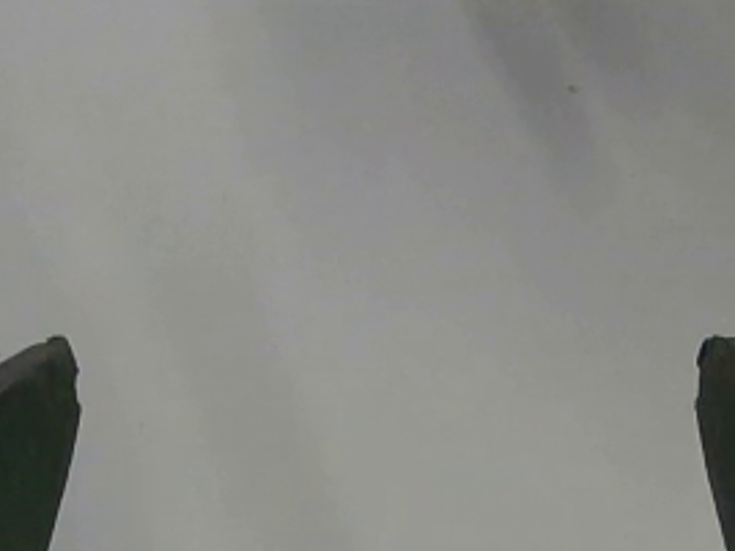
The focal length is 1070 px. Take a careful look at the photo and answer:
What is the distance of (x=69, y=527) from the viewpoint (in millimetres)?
364

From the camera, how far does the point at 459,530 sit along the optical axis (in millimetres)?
386

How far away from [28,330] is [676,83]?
28.9cm

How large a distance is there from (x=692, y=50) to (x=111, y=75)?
254 millimetres

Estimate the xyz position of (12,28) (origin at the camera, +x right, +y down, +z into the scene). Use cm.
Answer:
(-14.0, -9.7, 42.1)

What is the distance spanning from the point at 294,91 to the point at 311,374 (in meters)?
0.12

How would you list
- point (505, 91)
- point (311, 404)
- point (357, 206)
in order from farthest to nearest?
1. point (505, 91)
2. point (357, 206)
3. point (311, 404)

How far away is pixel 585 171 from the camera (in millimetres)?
444

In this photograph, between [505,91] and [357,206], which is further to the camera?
[505,91]

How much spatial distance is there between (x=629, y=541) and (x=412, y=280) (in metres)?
0.13

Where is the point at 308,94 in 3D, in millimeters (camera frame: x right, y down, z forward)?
(-24, -74, 434)

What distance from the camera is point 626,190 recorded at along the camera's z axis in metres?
0.45

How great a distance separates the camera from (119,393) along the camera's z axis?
38.1cm

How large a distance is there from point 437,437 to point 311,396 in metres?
0.05

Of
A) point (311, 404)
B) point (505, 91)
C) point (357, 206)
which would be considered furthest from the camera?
point (505, 91)

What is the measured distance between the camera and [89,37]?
0.42 metres

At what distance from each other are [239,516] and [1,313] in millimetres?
111

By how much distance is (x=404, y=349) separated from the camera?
40.5 cm

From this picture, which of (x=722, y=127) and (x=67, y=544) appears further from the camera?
(x=722, y=127)

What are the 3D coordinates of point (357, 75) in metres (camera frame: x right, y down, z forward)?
(-0.004, -0.083, 0.441)

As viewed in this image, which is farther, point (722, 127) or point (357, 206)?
point (722, 127)

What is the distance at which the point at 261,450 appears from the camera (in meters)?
0.38

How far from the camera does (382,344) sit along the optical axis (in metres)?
0.40
